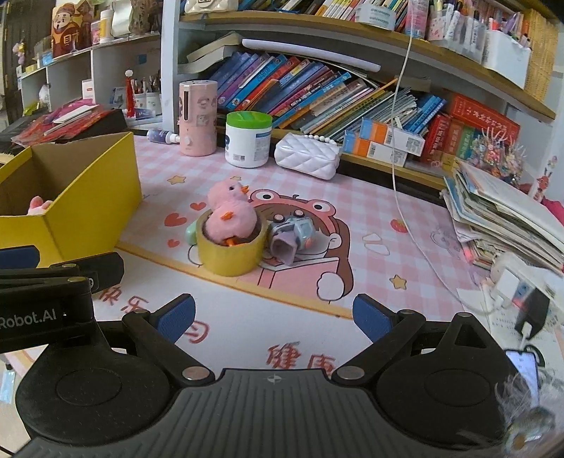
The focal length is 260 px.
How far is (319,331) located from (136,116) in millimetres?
844

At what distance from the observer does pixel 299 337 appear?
0.788 ft

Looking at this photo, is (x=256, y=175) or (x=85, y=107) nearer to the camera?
(x=256, y=175)

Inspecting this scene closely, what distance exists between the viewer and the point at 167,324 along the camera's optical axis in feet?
0.321

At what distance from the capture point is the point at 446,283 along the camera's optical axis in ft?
1.021

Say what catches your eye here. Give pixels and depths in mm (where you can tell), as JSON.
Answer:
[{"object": "pink plush chick", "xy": [229, 215], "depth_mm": 276}, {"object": "phone", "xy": [525, 370]}, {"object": "yellow tape roll", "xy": [229, 255], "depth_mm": 279}, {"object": "yellow cardboard box", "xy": [85, 197], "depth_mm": 226}, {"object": "small grey-purple toy", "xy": [293, 234], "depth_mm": 309}, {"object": "white cable", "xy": [396, 199]}]

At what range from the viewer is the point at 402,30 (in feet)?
1.203

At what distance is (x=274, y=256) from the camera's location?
1.066 ft

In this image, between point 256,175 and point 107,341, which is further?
point 256,175

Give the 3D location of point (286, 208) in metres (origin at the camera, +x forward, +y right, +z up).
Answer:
(0.412, 0.023, 0.040)

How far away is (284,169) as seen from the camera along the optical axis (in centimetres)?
52.2

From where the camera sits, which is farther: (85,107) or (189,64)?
(85,107)

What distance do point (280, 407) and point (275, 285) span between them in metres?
0.246

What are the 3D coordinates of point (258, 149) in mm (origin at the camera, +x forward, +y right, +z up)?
(487, -27, 162)

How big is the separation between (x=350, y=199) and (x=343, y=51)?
36.2cm

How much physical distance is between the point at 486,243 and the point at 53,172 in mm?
754

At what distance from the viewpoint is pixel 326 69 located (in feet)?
1.633

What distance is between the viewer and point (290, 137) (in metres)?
0.509
